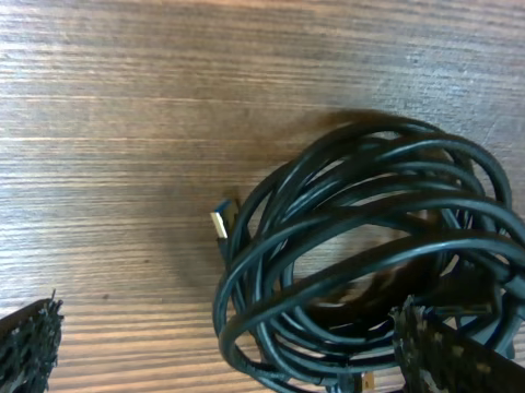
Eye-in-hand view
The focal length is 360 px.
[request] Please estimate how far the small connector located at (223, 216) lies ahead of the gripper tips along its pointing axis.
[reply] 6 centimeters
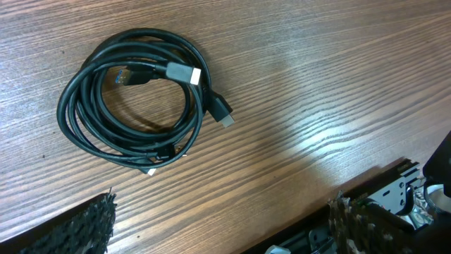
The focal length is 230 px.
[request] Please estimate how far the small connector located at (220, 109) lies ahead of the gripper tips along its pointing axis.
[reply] 14 centimeters
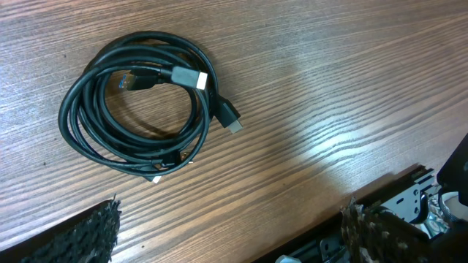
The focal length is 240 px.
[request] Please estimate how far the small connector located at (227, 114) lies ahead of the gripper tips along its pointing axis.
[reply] 14 centimeters
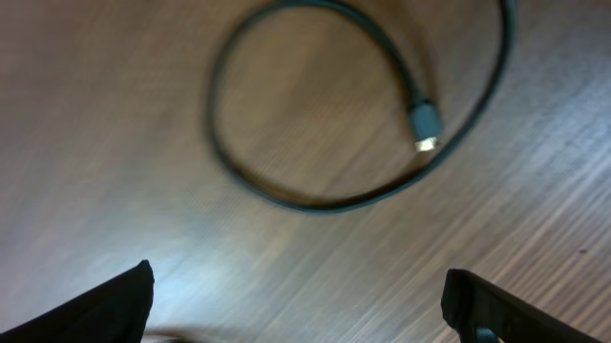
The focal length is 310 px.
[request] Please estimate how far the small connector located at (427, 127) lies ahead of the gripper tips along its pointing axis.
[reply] 10 centimeters
